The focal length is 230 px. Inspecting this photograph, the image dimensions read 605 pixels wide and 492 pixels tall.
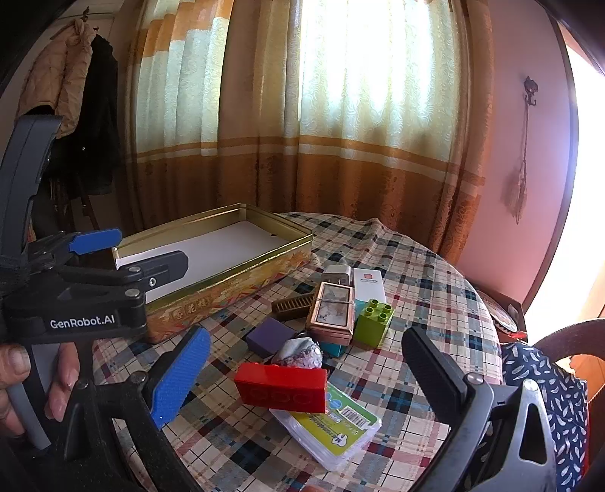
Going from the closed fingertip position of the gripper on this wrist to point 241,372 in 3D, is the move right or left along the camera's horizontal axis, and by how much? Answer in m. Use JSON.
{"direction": "left", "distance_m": 0.046}

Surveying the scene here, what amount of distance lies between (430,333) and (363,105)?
683 millimetres

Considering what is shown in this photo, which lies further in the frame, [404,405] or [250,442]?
[404,405]

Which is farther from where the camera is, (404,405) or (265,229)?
(265,229)

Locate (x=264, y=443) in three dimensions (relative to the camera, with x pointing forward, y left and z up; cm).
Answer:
(13.4, 3.1, -13.8)

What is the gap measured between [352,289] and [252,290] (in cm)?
13.0

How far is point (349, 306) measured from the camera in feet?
0.725

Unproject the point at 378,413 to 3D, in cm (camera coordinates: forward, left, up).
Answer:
(16.0, -6.2, -13.0)

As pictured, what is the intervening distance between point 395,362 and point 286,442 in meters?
0.135

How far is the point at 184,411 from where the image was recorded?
14.7cm

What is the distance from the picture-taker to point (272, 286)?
0.321 metres

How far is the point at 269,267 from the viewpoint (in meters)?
0.304

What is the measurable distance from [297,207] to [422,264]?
21.72 inches

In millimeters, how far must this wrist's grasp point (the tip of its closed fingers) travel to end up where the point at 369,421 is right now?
89

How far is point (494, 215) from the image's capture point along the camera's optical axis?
634 millimetres

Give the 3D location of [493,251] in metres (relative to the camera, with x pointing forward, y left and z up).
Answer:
(0.686, -0.730, 0.035)

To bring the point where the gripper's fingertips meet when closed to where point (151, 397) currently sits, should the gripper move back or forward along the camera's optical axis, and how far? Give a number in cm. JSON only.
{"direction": "back", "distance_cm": 7.5}

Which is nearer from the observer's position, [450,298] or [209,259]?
[450,298]

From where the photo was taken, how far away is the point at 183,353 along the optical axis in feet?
0.256

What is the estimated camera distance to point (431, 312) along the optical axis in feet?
0.903

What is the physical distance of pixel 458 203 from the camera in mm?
566

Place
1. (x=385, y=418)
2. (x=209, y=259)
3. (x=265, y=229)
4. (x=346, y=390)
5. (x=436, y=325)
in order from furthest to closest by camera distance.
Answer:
(x=265, y=229) > (x=209, y=259) > (x=436, y=325) > (x=346, y=390) > (x=385, y=418)

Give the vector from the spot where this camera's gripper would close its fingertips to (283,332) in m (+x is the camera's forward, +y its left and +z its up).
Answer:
(0.096, 0.023, -0.035)

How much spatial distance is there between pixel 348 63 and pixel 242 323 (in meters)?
0.796

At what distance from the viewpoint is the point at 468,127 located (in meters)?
0.461

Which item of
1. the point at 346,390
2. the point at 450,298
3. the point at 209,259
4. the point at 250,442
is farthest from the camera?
the point at 209,259

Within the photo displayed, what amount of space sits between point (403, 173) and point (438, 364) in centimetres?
71.3
